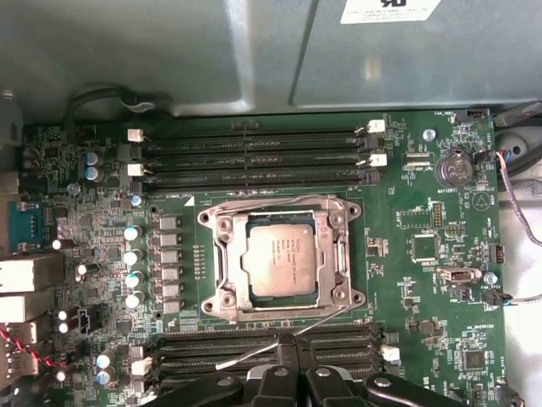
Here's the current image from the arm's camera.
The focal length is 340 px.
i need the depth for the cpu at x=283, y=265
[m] The cpu at x=283, y=265 sits about 0.206 m away.
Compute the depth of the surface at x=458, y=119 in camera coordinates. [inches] About 8.6 in from the camera.
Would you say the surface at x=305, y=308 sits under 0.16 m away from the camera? no
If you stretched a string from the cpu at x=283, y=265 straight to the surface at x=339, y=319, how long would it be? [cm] About 5.2 cm.
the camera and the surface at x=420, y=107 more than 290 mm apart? no
